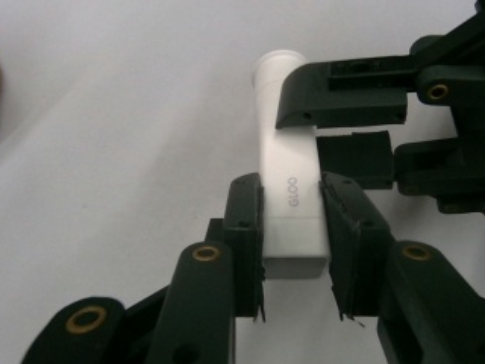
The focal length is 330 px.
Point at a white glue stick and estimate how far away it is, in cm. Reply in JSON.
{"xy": [294, 231], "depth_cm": 8.3}
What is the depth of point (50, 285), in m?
0.16
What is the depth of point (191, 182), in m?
0.19
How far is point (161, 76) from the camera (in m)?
0.21
